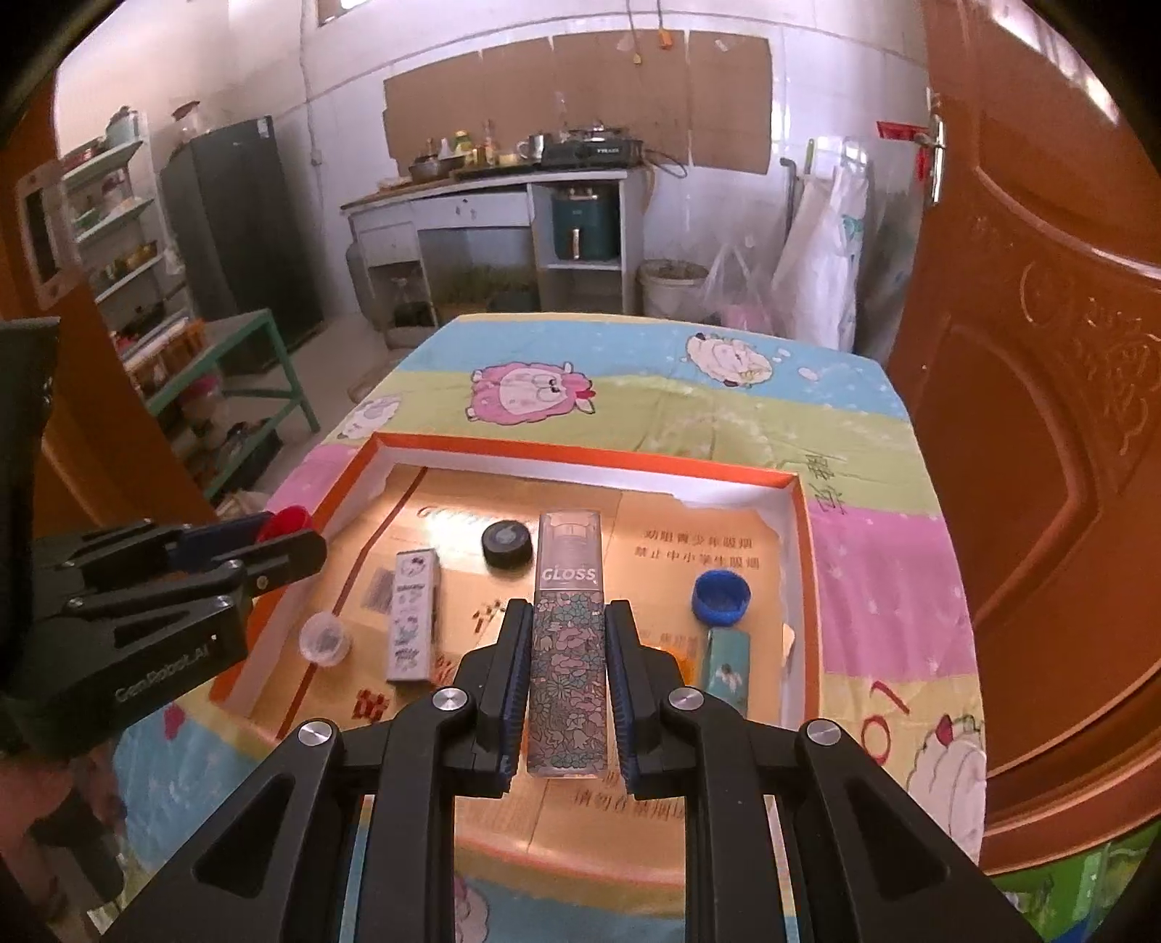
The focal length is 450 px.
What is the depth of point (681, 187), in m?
1.465
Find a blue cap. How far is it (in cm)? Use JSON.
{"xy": [719, 590], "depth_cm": 21.9}
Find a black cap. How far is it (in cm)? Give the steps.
Location: (506, 542)
Edges: (507, 520), (507, 569)
Span in pixels = 569 - 520 = 49 px
Real span ≈ 2.9 cm
Distance from the camera = focal length × real span / span in pixels = 450 × 2.9 / 49 = 26.6 cm
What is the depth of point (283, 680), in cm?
20.9
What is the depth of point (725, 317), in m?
1.092
